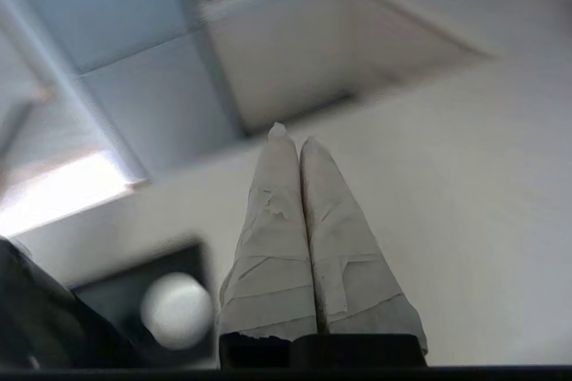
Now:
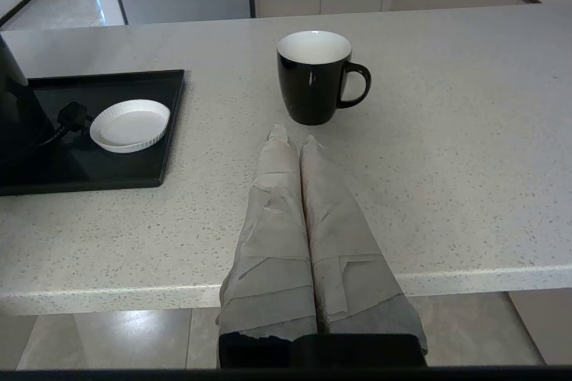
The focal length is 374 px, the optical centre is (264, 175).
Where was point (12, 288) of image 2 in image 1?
out of view
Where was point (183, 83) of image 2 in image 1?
[202, 251]
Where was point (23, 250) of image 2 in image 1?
out of view
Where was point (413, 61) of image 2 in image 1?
[383, 165]
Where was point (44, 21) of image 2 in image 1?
[38, 140]
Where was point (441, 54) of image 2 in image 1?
[404, 149]
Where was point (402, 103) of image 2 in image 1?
[385, 220]
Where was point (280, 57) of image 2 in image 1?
hidden
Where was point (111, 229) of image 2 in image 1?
out of view
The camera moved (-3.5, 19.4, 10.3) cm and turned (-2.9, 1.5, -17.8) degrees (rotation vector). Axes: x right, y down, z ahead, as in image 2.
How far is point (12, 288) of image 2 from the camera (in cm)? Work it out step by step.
In image 1: out of view, so can't triangulate
Estimated depth: about 33.3 cm
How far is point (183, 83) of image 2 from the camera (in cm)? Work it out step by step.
In image 1: (202, 251)
Lens distortion: small
With the camera's turn undone = (202, 251) rotated by (2.9, -1.5, 17.8) degrees = (175, 208)
Shift in y = 208 - 83 = 125 px
Pixels from centre = 208 - 175 = 33 px
Depth = (focal length * move down - pixels from centre * move ahead) / shift = (374 * 19.4 - 33 * 10.3) / 125 = (7255.6 - 339.9) / 125 = 6915.7 / 125 = 55.3 cm
